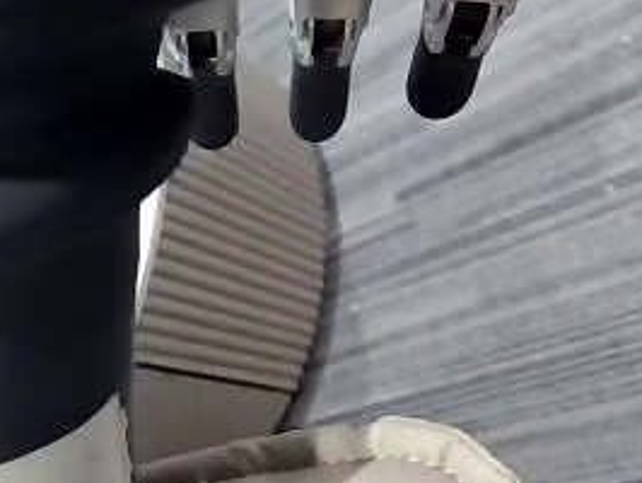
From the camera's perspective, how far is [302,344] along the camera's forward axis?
0.713m

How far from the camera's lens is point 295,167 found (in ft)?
2.336

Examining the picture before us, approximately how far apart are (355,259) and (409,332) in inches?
3.66

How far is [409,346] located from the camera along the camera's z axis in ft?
2.335

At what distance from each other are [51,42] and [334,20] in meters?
0.122

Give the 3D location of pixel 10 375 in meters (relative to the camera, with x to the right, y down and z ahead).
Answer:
(-0.027, 0.012, 0.061)

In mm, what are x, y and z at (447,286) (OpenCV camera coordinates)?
(116, 43, 708)

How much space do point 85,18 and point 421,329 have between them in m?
0.680

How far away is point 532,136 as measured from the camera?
2.295 ft

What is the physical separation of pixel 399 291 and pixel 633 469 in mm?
245

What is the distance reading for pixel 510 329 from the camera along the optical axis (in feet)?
2.197

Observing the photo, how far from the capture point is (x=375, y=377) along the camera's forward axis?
0.724 m

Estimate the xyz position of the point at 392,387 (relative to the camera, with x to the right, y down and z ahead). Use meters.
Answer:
(0.067, 0.141, 0.712)

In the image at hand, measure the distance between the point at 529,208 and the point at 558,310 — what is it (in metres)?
0.094

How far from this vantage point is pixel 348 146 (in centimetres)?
79.6

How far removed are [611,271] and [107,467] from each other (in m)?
0.619

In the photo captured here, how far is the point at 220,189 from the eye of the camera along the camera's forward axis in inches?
24.71

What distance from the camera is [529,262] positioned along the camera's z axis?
2.204 ft
